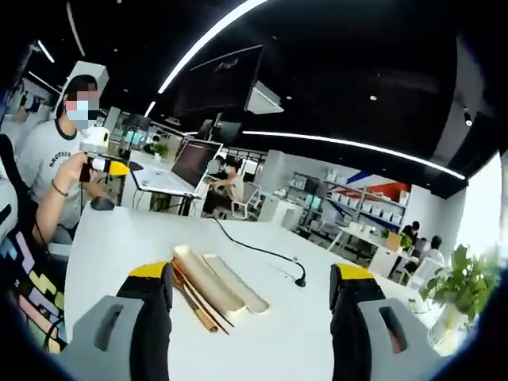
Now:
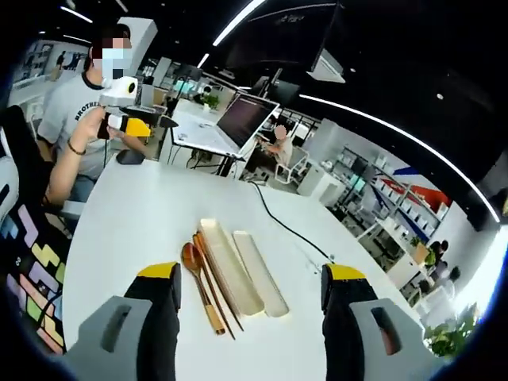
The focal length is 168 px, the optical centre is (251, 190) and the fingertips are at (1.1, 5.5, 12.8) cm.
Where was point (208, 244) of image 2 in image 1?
[185, 266]
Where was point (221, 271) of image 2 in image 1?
[201, 284]
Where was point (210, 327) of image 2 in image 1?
[203, 326]
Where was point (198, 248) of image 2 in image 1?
[177, 270]
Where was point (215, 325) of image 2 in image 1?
[207, 324]
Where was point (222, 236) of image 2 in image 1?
[196, 259]
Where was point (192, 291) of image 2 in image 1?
[180, 301]
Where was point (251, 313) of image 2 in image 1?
[235, 309]
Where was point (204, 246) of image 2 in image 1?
[182, 268]
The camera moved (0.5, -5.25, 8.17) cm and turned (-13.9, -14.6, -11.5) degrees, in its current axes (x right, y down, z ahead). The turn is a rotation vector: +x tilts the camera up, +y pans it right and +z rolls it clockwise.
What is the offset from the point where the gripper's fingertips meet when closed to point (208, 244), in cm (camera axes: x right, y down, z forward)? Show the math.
In image 1: (185, 266)
Lens distortion: too large to triangulate
Depth ≈ 32.4 cm
Right of the camera ≈ -8.9 cm
Down from the camera ≈ 11.2 cm
From the fingertips = (right, down, depth) − fingertips = (-8.9, 11.2, 32.4) − (1.1, 5.5, 12.8) = (-10.0, 5.7, 19.6) cm
Between the fingers? no
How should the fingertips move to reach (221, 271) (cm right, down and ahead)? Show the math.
In image 1: (201, 284)
Lens distortion: too large to triangulate
Depth ≈ 29.6 cm
Right of the camera ≈ -5.9 cm
Down from the camera ≈ 15.7 cm
From the fingertips = (right, down, depth) − fingertips = (-5.9, 15.7, 29.6) − (1.1, 5.5, 12.8) = (-7.0, 10.2, 16.8) cm
Between the fingers? no
